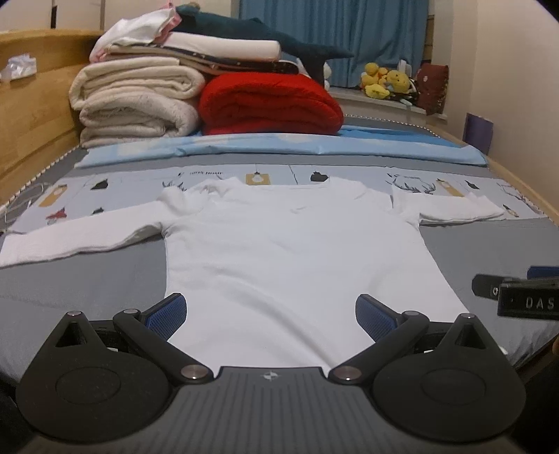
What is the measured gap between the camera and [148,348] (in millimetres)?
68

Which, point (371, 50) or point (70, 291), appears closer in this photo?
point (70, 291)

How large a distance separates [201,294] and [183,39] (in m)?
1.066

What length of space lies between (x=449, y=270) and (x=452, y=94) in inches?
65.09

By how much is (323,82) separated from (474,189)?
82.8cm

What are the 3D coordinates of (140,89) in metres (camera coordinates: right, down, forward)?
(-0.527, -0.571, 0.819)

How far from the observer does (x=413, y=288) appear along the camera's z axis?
360 mm

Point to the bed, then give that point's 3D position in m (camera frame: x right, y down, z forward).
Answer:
[87, 279], at (-0.310, 0.077, 0.350)

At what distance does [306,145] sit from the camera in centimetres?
87.0

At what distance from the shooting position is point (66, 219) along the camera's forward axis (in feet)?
1.578

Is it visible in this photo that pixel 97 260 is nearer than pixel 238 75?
Yes

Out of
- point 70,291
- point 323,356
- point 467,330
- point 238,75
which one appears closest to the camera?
point 467,330

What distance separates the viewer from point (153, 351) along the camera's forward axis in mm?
67

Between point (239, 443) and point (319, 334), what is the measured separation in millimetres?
281

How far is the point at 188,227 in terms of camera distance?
1.540 feet

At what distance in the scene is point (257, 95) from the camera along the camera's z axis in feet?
2.888

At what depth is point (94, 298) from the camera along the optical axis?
1.056 ft

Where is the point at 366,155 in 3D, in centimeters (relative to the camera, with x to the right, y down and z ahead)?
(33.9, -28.4, 87.4)
